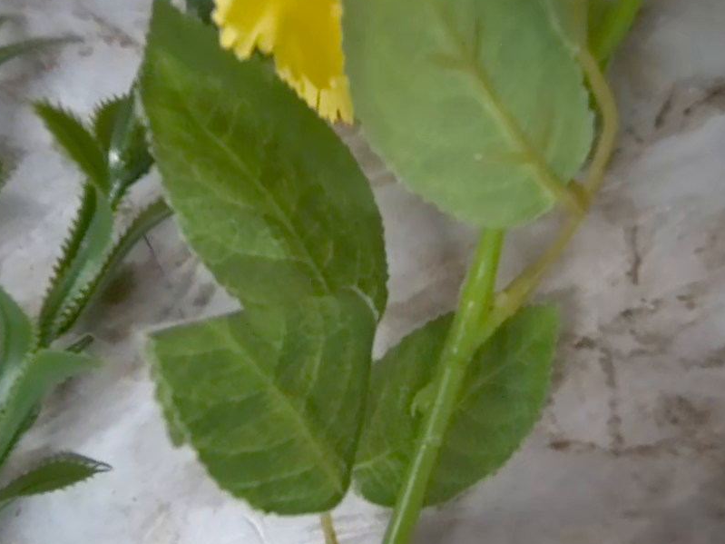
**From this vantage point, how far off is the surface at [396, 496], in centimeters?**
About 11.4 centimeters.

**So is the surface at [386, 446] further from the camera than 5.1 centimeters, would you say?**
yes

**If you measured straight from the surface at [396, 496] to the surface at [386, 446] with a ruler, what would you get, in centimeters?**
I get 0.9 centimeters.

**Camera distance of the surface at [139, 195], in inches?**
It's 6.1 inches away.

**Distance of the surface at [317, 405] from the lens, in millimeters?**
Maybe 92 millimeters.

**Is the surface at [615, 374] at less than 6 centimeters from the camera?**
no

